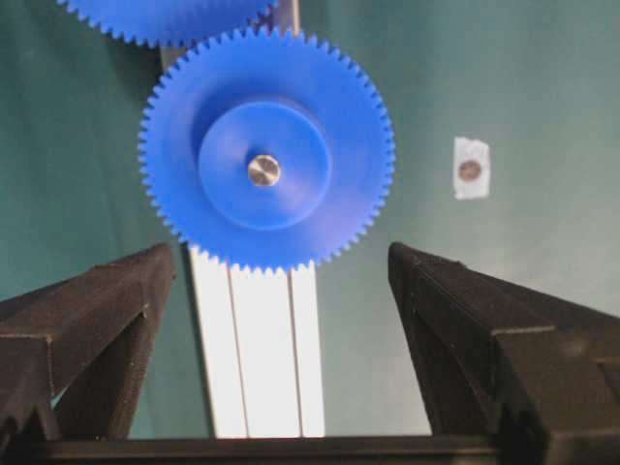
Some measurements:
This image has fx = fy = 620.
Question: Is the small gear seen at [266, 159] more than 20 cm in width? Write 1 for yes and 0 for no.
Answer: 0

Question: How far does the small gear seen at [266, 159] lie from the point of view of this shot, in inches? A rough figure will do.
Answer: 9

